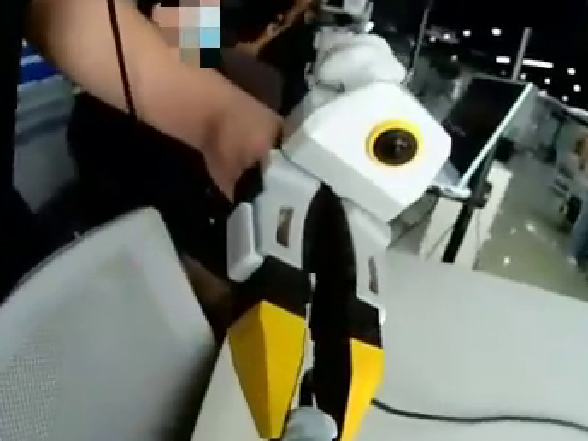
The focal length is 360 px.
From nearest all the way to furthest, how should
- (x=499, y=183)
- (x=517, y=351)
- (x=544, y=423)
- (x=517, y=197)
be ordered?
(x=544, y=423) < (x=517, y=351) < (x=499, y=183) < (x=517, y=197)

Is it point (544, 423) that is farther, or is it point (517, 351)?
point (517, 351)

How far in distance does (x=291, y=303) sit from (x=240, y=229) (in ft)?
0.127

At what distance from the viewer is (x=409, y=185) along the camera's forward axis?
0.553 feet

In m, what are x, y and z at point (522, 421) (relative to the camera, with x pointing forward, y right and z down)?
(0.342, 0.296, 0.240)

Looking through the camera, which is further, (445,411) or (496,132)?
(496,132)

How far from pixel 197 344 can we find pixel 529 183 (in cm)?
519.2

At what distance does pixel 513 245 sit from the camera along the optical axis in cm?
289.5

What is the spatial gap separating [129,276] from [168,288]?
0.056 metres

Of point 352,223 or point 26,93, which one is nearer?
point 352,223

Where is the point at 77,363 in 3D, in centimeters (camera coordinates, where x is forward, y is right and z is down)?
(24.5, -18.2, 11.0)

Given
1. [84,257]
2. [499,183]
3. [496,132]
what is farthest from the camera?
[499,183]

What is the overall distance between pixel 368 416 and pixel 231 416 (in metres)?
0.145

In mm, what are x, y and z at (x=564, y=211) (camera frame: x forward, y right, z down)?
(3728, 3460, -301)

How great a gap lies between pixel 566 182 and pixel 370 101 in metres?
5.120

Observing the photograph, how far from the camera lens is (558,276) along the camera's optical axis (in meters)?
2.554

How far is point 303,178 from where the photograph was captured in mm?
173

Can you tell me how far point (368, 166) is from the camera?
164mm

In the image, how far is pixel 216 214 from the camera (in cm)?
90.8

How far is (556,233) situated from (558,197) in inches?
26.24

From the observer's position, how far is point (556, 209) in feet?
12.634

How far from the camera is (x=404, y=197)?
172 millimetres

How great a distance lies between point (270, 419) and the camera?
0.356 ft
